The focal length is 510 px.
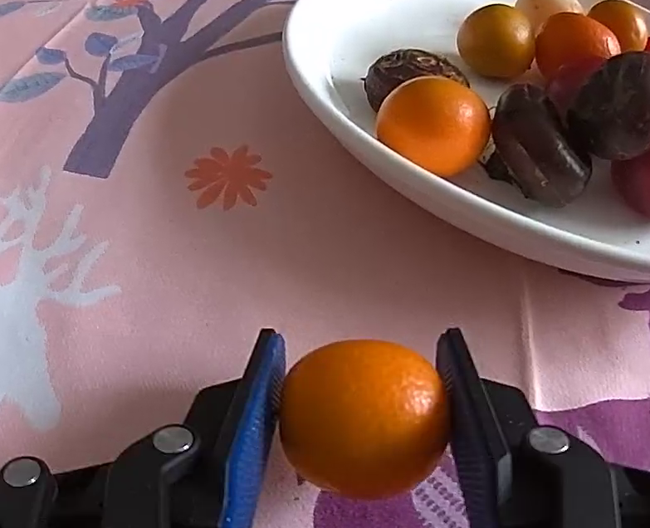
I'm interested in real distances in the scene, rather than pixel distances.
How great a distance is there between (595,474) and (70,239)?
17.2 cm

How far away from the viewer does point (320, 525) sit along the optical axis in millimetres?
117

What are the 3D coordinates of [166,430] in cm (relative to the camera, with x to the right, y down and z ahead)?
(-2.8, 3.0, 8.4)

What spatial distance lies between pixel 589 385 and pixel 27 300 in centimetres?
18.2

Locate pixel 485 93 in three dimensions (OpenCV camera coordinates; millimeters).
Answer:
(74, -79, 219)

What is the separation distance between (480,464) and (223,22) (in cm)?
26.7

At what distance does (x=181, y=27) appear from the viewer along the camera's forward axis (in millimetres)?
264

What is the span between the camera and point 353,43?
0.229 m

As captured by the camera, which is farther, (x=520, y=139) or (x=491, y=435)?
(x=520, y=139)

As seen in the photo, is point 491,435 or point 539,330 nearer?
point 491,435

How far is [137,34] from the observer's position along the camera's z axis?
26.1 cm

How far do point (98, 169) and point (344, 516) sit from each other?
0.156 metres

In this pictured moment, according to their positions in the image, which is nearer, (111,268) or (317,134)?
(111,268)

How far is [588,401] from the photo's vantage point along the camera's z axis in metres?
0.136

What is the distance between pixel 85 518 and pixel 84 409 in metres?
0.069

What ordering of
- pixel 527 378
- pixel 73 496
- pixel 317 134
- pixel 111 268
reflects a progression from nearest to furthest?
pixel 73 496 < pixel 527 378 < pixel 111 268 < pixel 317 134

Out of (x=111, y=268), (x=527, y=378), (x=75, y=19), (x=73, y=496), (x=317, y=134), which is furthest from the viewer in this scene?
(x=75, y=19)

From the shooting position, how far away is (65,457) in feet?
0.402

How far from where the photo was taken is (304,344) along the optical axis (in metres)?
0.148

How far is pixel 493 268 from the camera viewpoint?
0.541 feet

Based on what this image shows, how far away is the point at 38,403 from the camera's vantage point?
0.429 feet

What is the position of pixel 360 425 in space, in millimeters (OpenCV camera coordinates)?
(6, 31, 93)

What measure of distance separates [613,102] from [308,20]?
133mm
